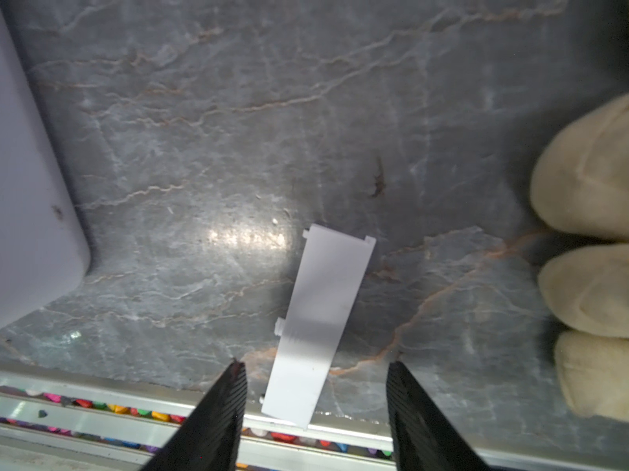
Input: Camera distance of point 208,320?
Output: The camera sees point 208,320 at a depth of 12.3 cm.
Input: 20 cm — is point 504,180 closer than that to the camera? (Y/N)
Output: Y
Input: Along the viewing direction, how far away is point 477,267?
Output: In camera coordinates, point 477,267 has a depth of 9.5 cm.
Input: What distance separates point 59,185 from the camera?
Output: The estimated depth of point 59,185 from the camera is 10.7 cm.
Input: What is the Euclidean distance between point 208,320 and point 107,288?
Output: A string stretched from point 208,320 to point 107,288 would measure 5.2 cm.
Input: Please report the distance between the lens and point 258,53.
Output: Along the camera's viewing axis, point 258,53 is 8.4 cm out.
Input: How far back from the lens is point 107,288?
Output: From the look of it, point 107,288 is 12.7 cm from the camera.
Input: Along the viewing direction, how far away is point 448,406?
Output: Measured from the camera, point 448,406 is 11.8 cm away.
